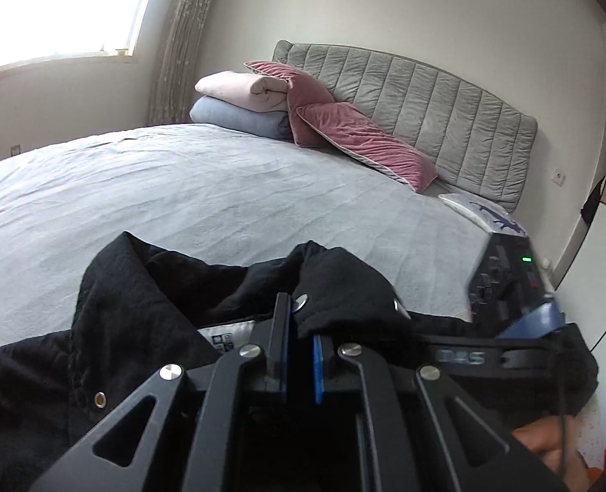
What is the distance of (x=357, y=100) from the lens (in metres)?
1.242

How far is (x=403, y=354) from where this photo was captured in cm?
11.1

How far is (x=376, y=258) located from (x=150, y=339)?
1.200ft

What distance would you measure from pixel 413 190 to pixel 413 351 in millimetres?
907

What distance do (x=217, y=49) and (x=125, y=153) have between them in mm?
1571

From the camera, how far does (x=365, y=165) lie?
1052 millimetres

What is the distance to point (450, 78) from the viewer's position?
1006 mm

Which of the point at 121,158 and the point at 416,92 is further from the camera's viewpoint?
the point at 416,92

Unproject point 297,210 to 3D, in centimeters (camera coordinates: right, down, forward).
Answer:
(-1.1, -7.2, 50.7)

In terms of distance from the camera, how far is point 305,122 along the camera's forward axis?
3.356 feet

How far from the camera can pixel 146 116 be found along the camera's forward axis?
152.1 centimetres

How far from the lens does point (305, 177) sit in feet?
2.293

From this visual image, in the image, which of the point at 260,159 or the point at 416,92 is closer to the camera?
the point at 260,159

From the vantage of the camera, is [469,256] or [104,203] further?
[469,256]

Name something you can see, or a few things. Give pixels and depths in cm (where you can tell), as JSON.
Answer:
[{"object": "bed", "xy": [184, 193], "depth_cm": 45.7}, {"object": "black jacket", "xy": [143, 300]}, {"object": "grey padded headboard", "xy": [433, 101], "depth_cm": 108.9}]

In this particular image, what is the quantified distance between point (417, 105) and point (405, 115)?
0.099m

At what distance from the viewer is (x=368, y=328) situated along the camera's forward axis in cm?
10.1

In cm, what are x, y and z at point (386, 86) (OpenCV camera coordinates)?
(46.6, -88.6, 116.1)
